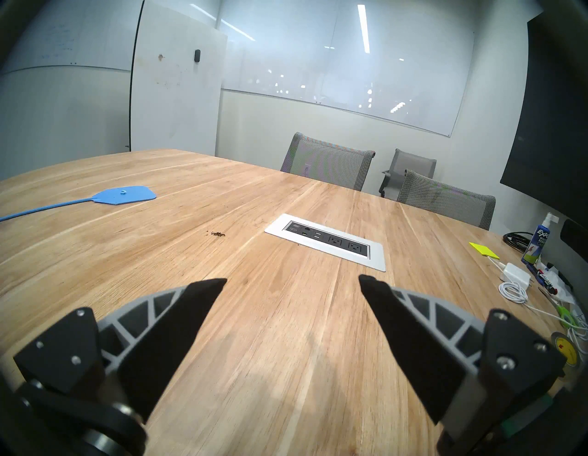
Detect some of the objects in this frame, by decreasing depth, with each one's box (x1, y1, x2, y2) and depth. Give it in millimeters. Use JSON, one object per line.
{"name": "gray mesh chair", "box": [379, 148, 437, 200], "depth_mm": 2318}
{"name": "whiteboard", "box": [219, 0, 476, 136], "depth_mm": 2068}
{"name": "whiteboard", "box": [130, 0, 227, 156], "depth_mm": 1973}
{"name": "gray mesh chair", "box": [281, 132, 375, 191], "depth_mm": 1180}
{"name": "gray mesh chair", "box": [397, 170, 496, 230], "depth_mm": 962}
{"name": "power outlet panel", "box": [284, 221, 368, 257], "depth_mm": 469}
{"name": "blue fly swatter", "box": [0, 186, 156, 222], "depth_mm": 468}

